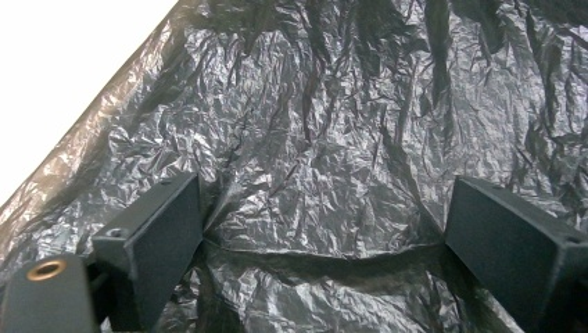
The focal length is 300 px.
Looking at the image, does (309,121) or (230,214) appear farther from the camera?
(309,121)

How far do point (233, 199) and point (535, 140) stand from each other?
0.124 metres

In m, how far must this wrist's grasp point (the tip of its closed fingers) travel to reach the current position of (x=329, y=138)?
0.023

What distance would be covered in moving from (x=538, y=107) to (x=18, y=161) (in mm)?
209

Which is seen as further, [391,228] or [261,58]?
[261,58]

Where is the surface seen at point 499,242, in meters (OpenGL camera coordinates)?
(0.050, -0.018, -0.073)

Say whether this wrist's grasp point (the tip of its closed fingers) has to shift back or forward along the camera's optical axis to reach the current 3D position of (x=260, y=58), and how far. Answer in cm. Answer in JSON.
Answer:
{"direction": "forward", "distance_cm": 2.8}

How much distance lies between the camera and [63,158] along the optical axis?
0.392 ft

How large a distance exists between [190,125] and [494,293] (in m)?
0.119

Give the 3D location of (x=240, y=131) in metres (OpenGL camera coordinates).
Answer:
(-0.022, 0.015, -0.127)

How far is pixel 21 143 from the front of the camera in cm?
11.5

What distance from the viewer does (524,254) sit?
66mm

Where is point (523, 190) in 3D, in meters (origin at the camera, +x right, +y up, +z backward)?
(0.080, -0.009, -0.105)

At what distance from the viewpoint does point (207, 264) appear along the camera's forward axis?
94mm

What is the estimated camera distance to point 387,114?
0.129m

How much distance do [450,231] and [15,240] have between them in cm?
13.2

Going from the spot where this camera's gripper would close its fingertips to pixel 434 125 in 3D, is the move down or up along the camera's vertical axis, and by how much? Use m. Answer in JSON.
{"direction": "up", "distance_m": 0.024}

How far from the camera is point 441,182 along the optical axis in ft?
0.381

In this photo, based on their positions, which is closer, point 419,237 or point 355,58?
point 419,237

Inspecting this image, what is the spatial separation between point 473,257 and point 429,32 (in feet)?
0.360

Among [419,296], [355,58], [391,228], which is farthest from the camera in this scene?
[355,58]

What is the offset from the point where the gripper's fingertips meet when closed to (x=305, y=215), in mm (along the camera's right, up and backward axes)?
(-4, -12, -2)

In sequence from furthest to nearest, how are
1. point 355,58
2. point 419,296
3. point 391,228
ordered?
point 355,58, point 391,228, point 419,296

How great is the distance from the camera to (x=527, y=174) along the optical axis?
0.117m

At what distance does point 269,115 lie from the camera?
5.11 inches

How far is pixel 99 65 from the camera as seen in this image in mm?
135
